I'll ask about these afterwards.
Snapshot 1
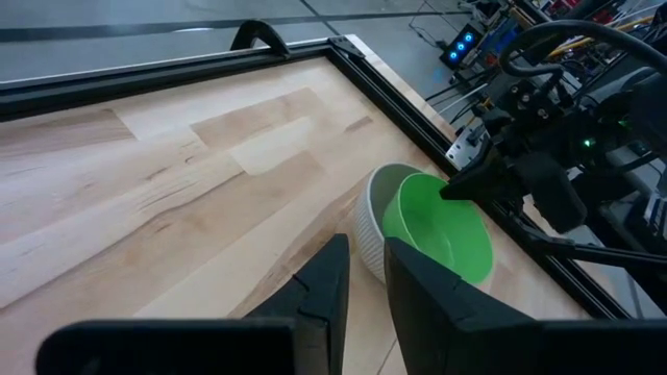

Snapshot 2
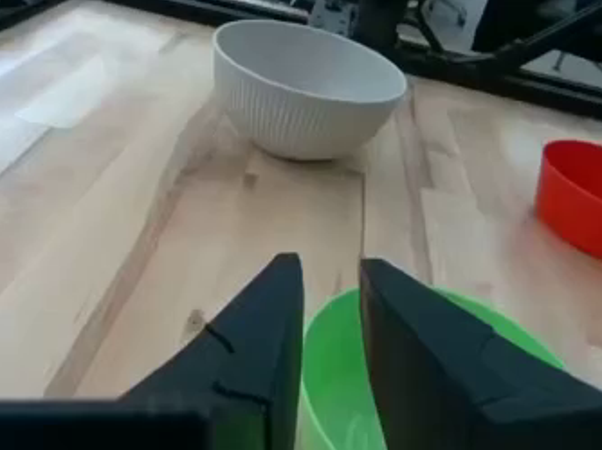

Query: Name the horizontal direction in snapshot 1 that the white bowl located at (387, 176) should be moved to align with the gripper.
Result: Left.
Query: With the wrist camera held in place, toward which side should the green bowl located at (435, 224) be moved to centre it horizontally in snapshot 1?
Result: Left.
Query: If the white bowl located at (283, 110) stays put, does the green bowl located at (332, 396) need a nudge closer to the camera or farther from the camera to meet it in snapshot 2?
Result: Farther.
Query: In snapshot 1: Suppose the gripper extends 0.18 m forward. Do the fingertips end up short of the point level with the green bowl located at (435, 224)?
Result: Yep.
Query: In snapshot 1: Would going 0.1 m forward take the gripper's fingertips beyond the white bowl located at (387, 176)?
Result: Nope.
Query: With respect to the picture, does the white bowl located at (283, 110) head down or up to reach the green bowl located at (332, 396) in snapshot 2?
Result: Down.
